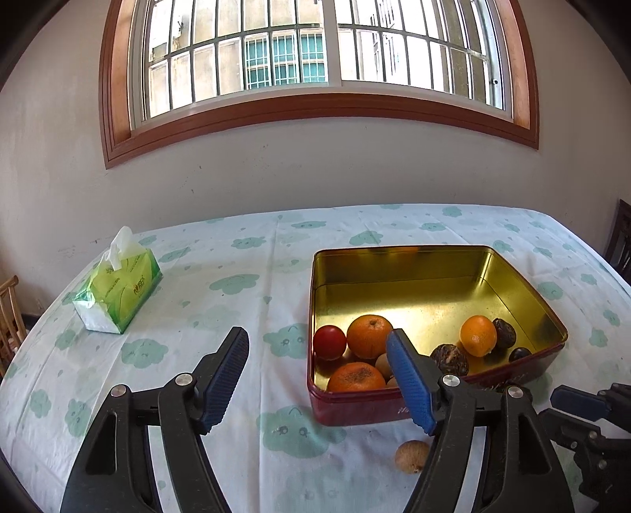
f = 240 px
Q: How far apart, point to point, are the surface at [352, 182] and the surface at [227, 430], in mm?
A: 632 mm
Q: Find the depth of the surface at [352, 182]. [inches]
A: 25.2 in
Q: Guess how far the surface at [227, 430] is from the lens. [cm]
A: 14.6 cm
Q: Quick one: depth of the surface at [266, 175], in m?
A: 0.617 m
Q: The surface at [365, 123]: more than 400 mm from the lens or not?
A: Yes
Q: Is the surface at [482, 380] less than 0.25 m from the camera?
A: Yes
